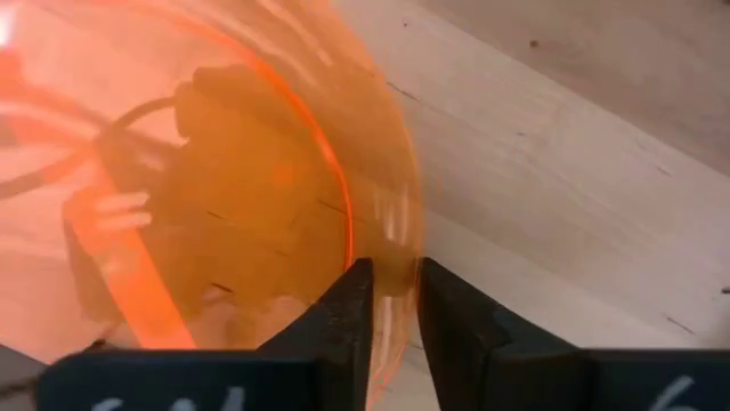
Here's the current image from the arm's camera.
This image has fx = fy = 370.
Query: Depth reading at pixel (326, 29), in centimeters?
Result: 8.6
Query: What is the depth value of pixel (269, 158), in centimeters?
Result: 9.8
Query: Distance of the orange plate at (205, 171) from the lens, in centimeters?
Result: 9.9
Query: How far off is the orange plate at (205, 171) from pixel (56, 277), in centimeters?
Result: 5.6
Query: How far back from the lens is pixel (62, 227), in centimeters?
Result: 10.3
Query: Please tell me whether pixel (56, 277) or pixel (492, 335) is farther from the camera.
Result: pixel (56, 277)
Query: Pixel (492, 335) is how far from pixel (269, 158), in centimeters?
Result: 6.8
Query: please estimate depth for pixel (310, 296)
Measure in centimeters.
Result: 10.6
